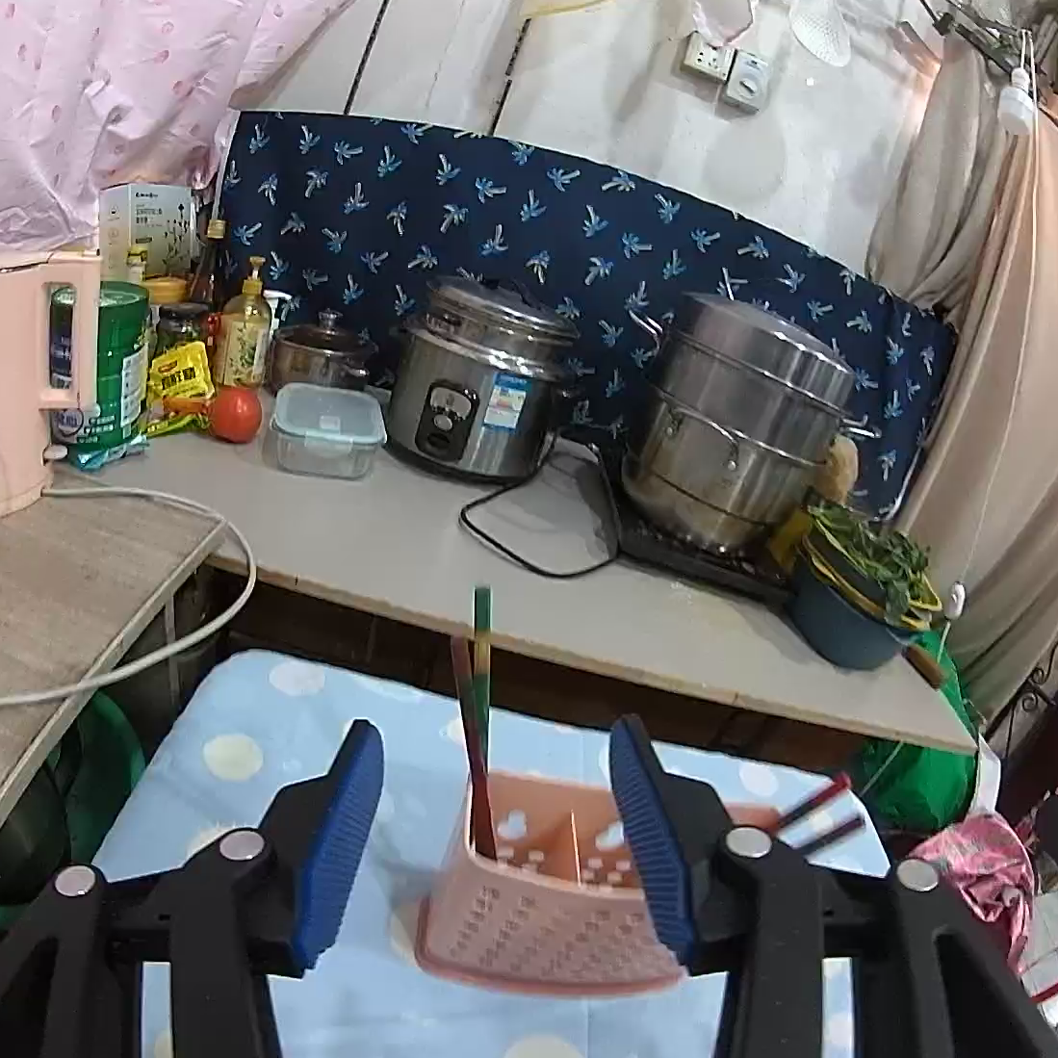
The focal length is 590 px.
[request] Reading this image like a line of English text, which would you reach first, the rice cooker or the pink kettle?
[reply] the pink kettle
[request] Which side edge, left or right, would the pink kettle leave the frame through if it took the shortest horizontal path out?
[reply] left
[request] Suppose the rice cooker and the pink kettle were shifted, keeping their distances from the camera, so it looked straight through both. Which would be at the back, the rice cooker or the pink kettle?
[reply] the rice cooker
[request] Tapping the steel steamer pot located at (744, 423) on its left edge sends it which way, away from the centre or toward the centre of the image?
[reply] away from the centre
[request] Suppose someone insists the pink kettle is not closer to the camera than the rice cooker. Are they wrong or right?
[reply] wrong
